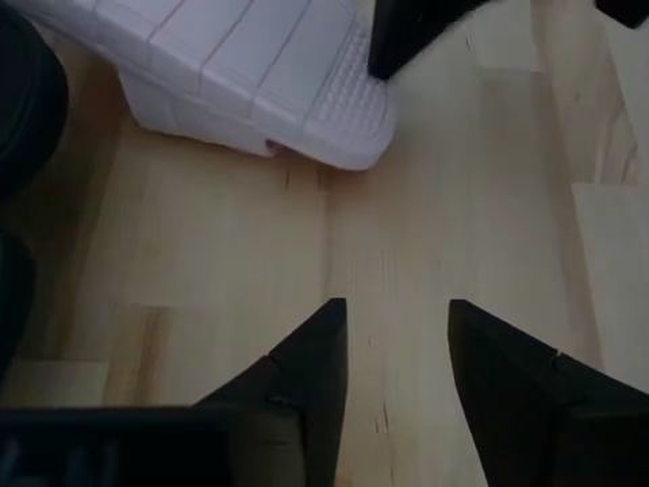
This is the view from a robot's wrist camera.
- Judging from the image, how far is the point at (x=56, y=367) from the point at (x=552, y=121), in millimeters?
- 295 mm
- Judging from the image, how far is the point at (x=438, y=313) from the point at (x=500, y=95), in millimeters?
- 147 mm
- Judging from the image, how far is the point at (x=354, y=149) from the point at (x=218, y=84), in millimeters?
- 65 mm
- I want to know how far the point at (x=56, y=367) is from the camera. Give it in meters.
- 0.202 m
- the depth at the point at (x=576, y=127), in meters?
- 0.257 m
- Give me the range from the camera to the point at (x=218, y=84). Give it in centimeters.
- 18.5 cm
